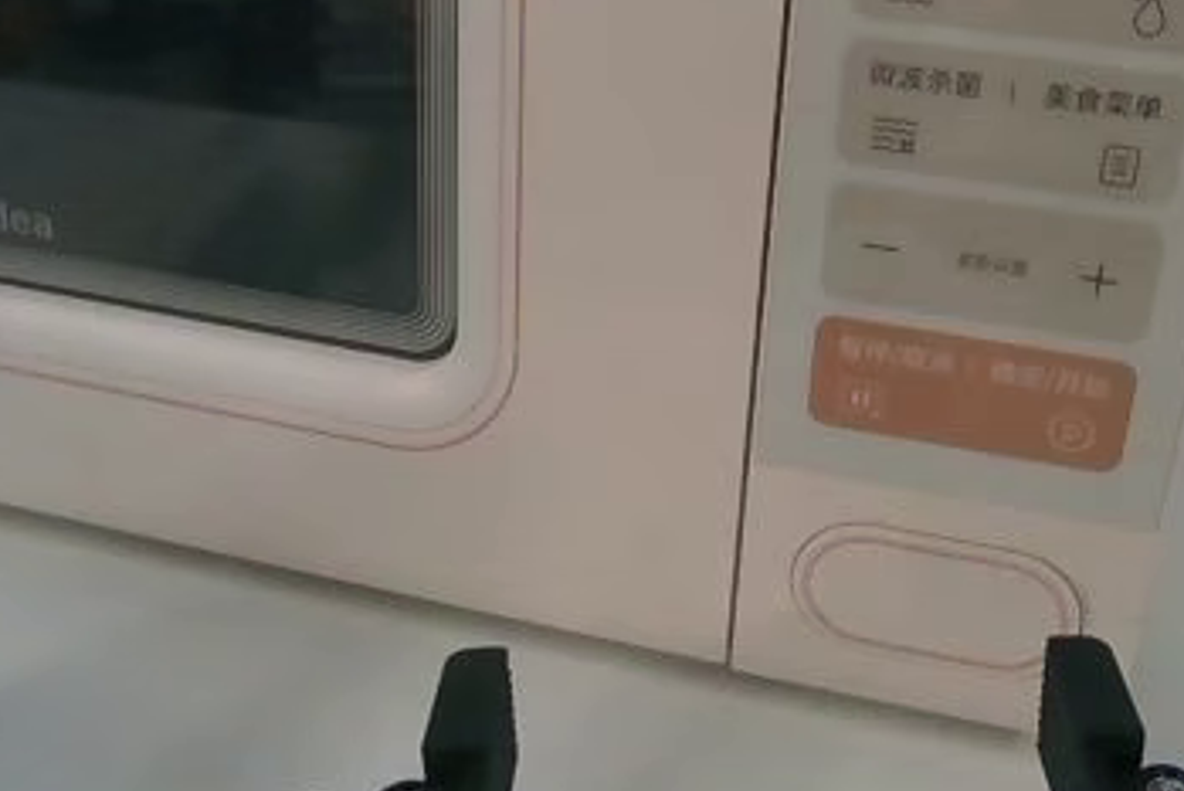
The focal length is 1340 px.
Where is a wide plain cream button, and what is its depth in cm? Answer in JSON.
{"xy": [934, 595], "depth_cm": 26.2}
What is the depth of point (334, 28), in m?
0.26
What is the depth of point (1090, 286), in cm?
23.3
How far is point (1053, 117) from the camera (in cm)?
22.4
